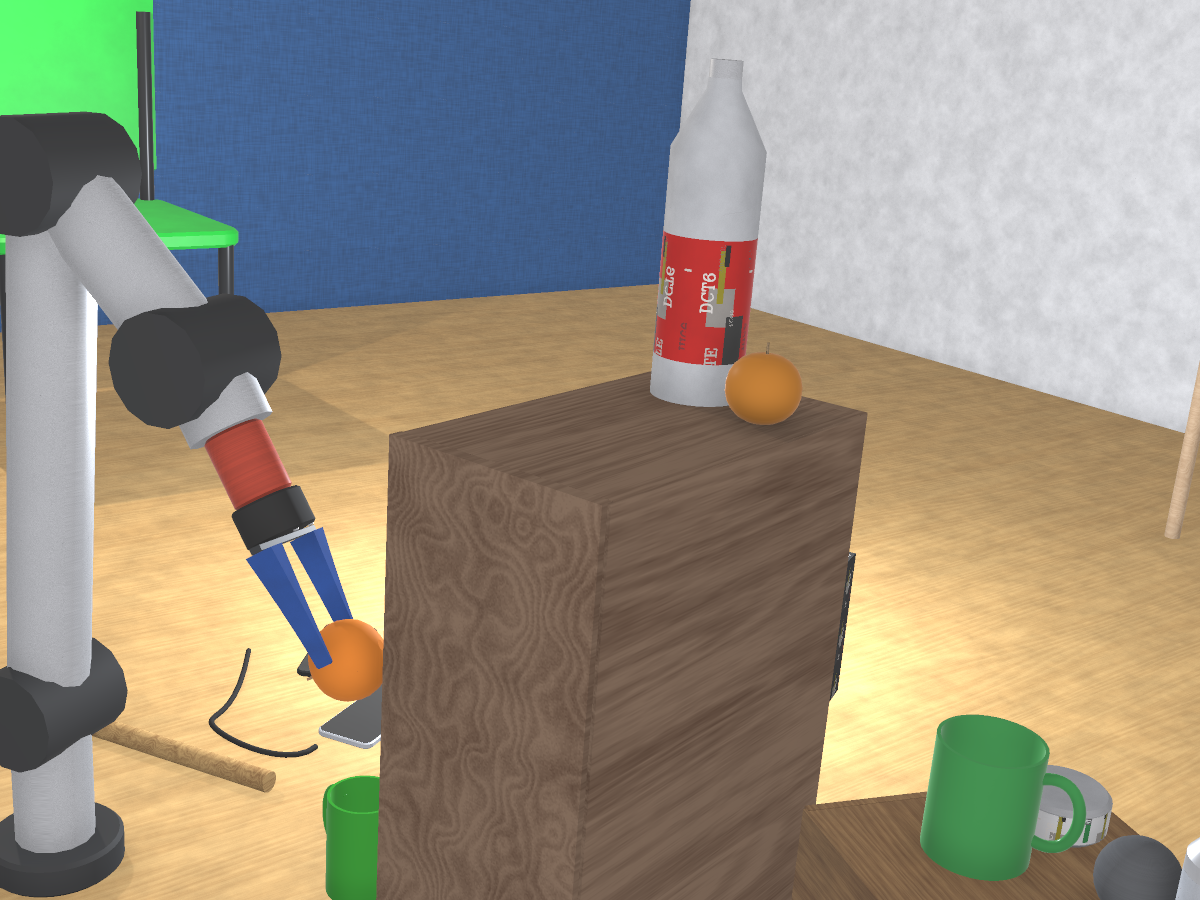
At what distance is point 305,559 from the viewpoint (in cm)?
127.5

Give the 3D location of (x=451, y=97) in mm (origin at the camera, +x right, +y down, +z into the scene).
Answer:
(-442, -1050, 4172)

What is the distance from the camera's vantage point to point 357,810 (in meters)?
1.46

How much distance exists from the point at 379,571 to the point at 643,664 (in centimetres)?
120.0

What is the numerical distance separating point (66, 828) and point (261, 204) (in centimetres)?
274.0

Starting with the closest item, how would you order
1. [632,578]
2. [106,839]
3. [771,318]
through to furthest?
1. [632,578]
2. [106,839]
3. [771,318]

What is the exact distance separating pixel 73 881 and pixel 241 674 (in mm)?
487

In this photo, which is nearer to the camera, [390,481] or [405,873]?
[390,481]

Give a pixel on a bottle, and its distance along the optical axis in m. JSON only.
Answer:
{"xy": [708, 244], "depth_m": 1.261}

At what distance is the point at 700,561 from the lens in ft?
3.75

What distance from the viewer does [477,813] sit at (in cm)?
117.2

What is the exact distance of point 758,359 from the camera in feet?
4.06

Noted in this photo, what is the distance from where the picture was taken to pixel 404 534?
3.815 feet

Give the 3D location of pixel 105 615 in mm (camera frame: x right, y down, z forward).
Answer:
(-713, 239, 2019)

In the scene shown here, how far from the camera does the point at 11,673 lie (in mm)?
1342

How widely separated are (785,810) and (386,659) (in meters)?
0.45

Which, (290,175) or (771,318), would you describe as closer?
(290,175)

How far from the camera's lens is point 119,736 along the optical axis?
65.53 inches
